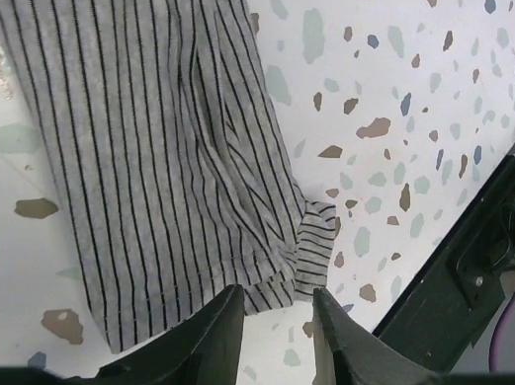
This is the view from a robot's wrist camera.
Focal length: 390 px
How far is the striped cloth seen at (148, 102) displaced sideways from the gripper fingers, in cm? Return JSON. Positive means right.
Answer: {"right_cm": -5.5}
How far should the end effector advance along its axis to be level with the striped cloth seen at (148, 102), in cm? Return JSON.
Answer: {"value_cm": 7.0}
